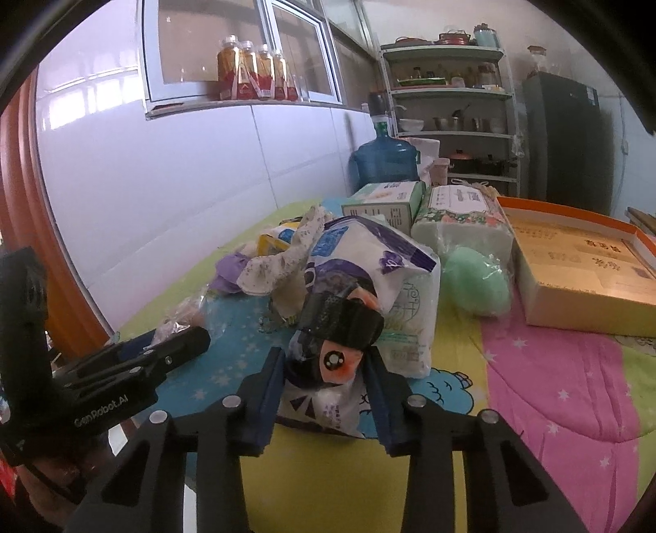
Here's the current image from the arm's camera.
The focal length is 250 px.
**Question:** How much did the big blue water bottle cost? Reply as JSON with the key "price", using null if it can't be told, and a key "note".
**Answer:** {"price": null, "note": "The photo can't show what the bottle cost."}

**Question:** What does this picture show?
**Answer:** A black gripper reaches toward a pile of soft packets and bags on a colourful cloth, with boxes, a blue water bottle and kitchen shelves behind.

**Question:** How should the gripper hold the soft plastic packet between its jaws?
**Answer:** Gently, without squeezing hard

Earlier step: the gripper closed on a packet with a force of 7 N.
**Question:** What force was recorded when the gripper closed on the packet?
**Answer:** 7 N

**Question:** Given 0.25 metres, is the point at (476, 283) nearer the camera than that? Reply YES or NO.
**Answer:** YES

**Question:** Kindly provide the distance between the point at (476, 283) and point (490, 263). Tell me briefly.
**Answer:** 0.019 metres or so.

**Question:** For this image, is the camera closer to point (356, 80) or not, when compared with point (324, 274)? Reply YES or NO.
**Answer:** NO

